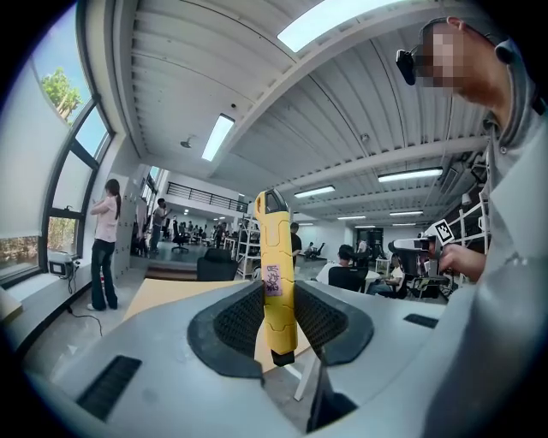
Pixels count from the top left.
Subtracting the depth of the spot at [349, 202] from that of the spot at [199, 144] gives -1.95 meters.
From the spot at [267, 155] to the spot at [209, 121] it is 1.26 meters.
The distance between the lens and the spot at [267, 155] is 2.51 meters.
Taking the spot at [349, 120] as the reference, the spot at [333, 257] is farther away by 4.47 meters.
